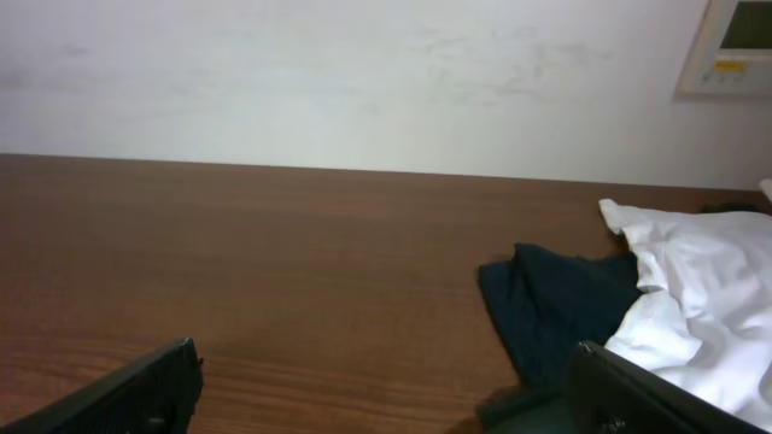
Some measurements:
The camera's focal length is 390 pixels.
need to line the fingers up with the navy cloth @ (x=561, y=299), which way, left or right?

right

find the forward offset of the navy cloth @ (x=561, y=299) from the fingertips along the gripper's axis

approximately 20.4 centimeters

